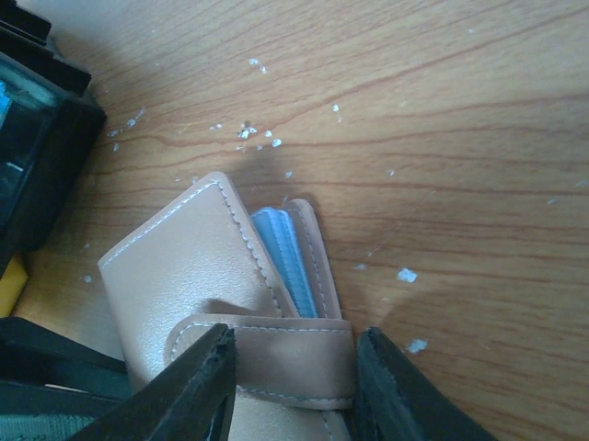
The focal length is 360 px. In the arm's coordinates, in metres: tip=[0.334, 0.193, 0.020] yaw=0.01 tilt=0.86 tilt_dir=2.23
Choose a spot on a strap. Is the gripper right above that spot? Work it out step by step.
Strap: pixel (295, 362)
Where the gripper would land: (299, 341)
Error right in the image ≈ 0.003 m
Error up in the image ≈ -0.004 m
Image right, in the arm's axes = (cos(yaw), sin(yaw)) = (cos(0.01), sin(0.01)) = (1.000, 0.010)
Image up, in the arm's axes = (-sin(yaw), cos(yaw)) = (-0.010, 1.000)
Move = error right × image right + error up × image up = 0.003 × (1.000, 0.010) + (-0.004) × (-0.010, 1.000) = (0.003, -0.004) m
Target = tip + move = (0.334, 0.193) + (0.003, -0.004) = (0.337, 0.189) m
Distance to move = √(0.003² + (-0.004)²) = 0.005 m
Lined up (within 0.02 m)? 0.005 < 0.02, so yes
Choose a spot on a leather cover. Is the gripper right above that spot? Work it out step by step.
Leather cover: pixel (197, 259)
Where the gripper would land: (299, 341)
Error right in the image ≈ -0.032 m
Error up in the image ≈ 0.022 m
Image right, in the arm's axes = (cos(yaw), sin(yaw)) = (cos(0.01), sin(0.01)) = (1.000, 0.010)
Image up, in the arm's axes = (-sin(yaw), cos(yaw)) = (-0.010, 1.000)
Move = error right × image right + error up × image up = -0.032 × (1.000, 0.010) + 0.022 × (-0.010, 1.000) = (-0.032, 0.022) m
Target = tip + move = (0.334, 0.193) + (-0.032, 0.022) = (0.302, 0.215) m
Distance to move = √((-0.032)² + 0.022²) = 0.039 m
Lined up (within 0.02 m)? 0.039 ≥ 0.02, so no
